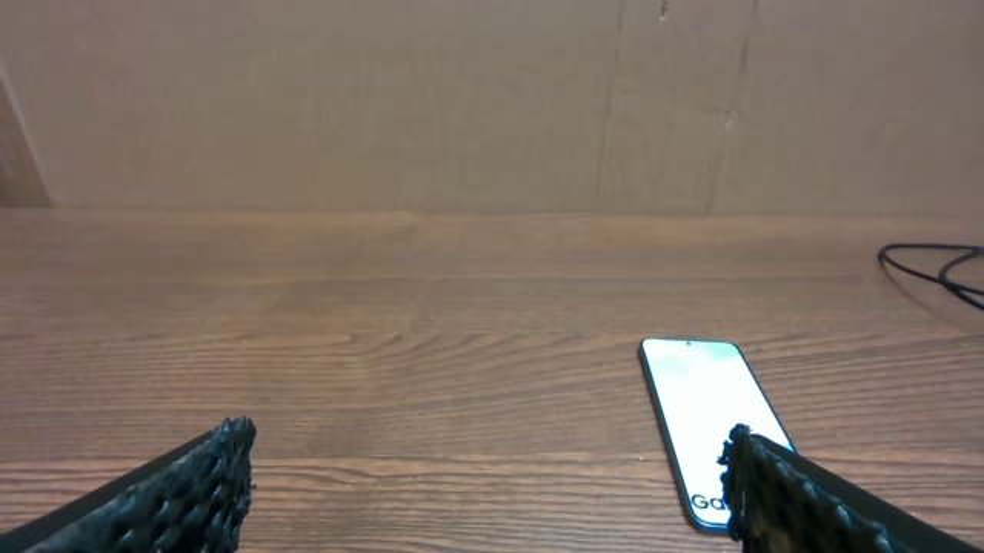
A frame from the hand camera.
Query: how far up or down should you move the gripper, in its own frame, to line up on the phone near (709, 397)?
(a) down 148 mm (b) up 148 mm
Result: a
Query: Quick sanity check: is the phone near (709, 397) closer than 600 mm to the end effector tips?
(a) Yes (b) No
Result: a
